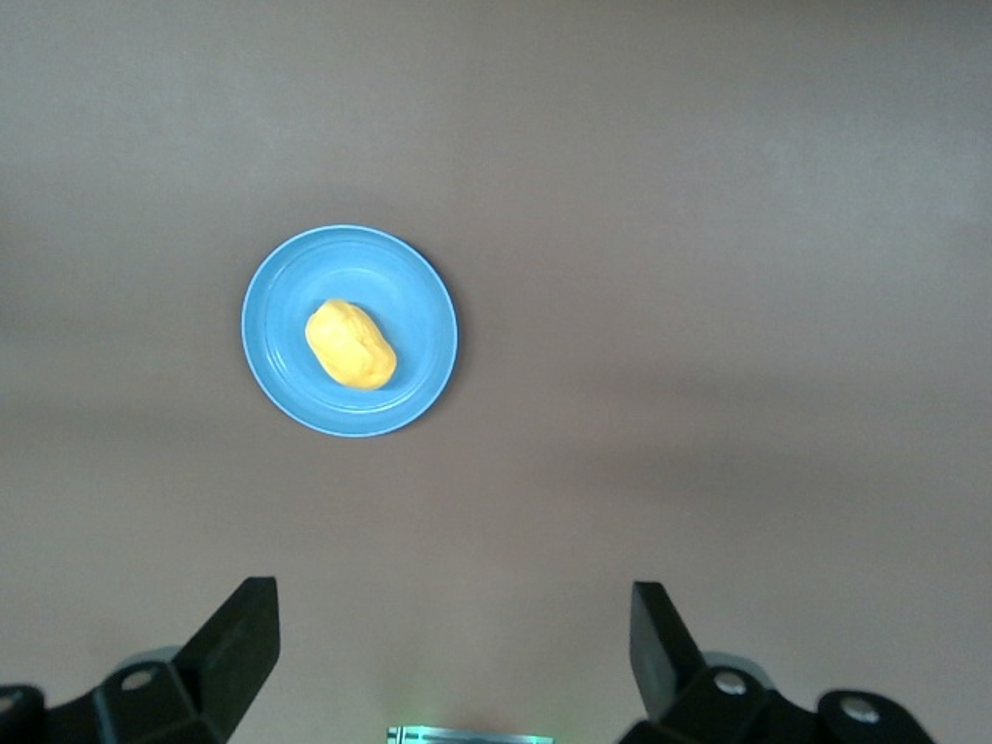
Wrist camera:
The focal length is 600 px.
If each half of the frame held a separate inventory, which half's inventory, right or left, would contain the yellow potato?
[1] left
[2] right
[1]

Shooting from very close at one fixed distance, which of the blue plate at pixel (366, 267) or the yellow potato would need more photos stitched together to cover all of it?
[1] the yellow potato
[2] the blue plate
[2]

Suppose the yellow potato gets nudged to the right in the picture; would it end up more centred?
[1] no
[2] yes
[2]

